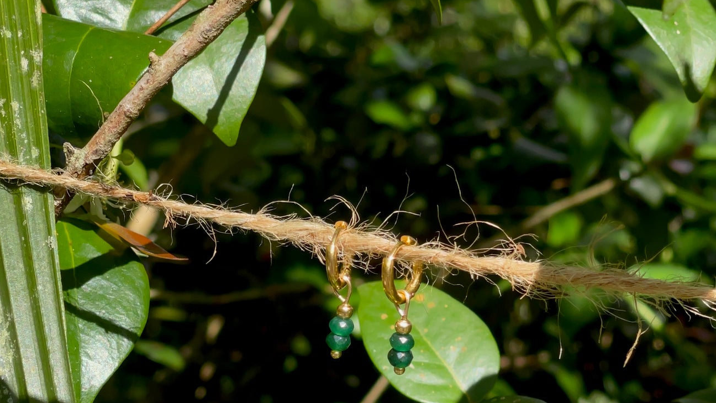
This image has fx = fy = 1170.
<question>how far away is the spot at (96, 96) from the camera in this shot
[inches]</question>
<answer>About 8.9 inches.</answer>
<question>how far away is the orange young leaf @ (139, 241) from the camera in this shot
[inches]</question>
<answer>About 8.9 inches.</answer>
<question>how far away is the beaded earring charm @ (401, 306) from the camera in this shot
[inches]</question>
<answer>About 8.9 inches.</answer>
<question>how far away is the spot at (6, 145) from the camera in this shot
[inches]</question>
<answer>About 8.3 inches.</answer>
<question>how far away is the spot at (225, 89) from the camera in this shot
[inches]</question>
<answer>About 9.4 inches.</answer>
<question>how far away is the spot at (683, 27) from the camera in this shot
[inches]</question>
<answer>About 9.1 inches.</answer>
